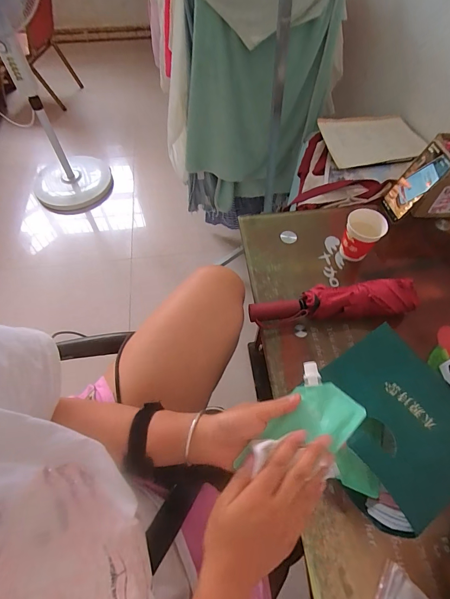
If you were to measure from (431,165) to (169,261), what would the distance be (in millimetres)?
1071

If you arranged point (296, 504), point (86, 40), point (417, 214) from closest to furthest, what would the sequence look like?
point (296, 504) < point (417, 214) < point (86, 40)

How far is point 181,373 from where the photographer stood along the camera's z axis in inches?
20.85

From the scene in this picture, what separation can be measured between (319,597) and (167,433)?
294mm

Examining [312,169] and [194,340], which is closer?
[194,340]

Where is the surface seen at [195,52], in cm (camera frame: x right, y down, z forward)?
(-8.0, -67.8, 90.9)

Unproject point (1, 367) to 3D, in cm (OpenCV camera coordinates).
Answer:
(-20.1, 6.1, 29.8)

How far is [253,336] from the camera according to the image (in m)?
1.273

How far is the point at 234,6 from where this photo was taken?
783 millimetres

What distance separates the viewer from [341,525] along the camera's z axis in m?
0.462

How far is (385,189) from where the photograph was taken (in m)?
0.750

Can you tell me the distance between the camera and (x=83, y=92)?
1.939 m

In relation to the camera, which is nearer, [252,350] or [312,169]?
[312,169]

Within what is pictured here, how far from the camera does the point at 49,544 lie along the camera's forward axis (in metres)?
0.229

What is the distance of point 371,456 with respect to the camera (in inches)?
16.69

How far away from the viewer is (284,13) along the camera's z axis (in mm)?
785

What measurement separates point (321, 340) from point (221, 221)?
1.027 metres

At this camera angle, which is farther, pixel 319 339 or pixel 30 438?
pixel 319 339

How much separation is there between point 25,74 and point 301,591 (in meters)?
1.923

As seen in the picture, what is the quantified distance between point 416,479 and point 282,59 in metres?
1.009

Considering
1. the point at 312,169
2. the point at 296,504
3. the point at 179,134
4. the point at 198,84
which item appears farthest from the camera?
the point at 179,134

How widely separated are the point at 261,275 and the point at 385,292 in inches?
8.98

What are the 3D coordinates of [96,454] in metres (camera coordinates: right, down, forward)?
(-0.126, 0.151, 0.324)
